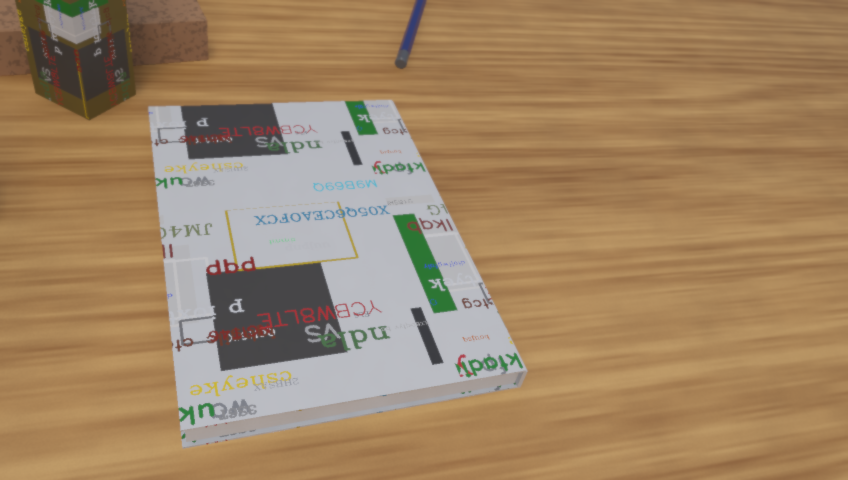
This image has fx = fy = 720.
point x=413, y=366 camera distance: 30.6 cm
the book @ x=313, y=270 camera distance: 33.6 cm
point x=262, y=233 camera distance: 34.8 cm
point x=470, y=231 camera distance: 39.6 cm
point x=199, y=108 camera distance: 41.2 cm
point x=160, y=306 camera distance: 32.2 cm
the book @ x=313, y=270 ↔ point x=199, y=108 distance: 14.0 cm
